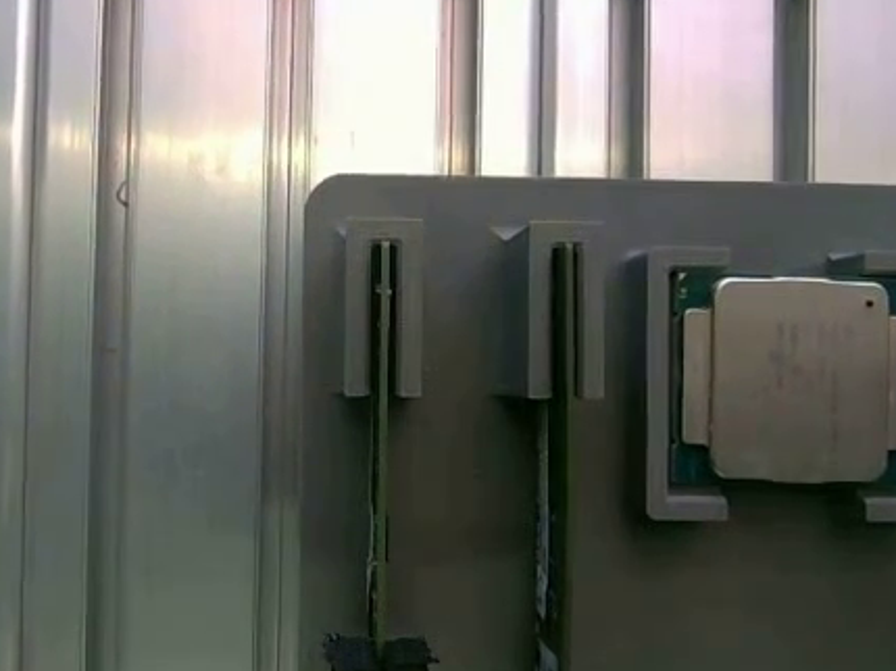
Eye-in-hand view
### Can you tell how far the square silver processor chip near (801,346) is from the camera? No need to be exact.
around 17 cm

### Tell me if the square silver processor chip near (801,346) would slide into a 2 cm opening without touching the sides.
no

